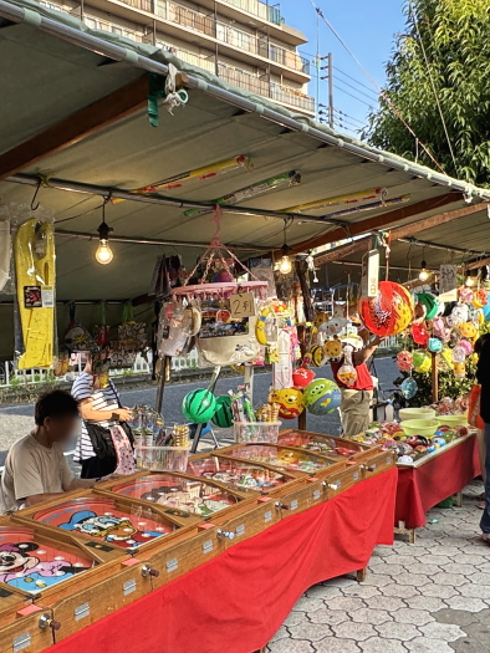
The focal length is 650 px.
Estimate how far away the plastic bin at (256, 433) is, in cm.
468.4
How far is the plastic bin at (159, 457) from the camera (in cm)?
392.0
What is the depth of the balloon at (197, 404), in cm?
488.7
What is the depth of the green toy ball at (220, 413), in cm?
499.6
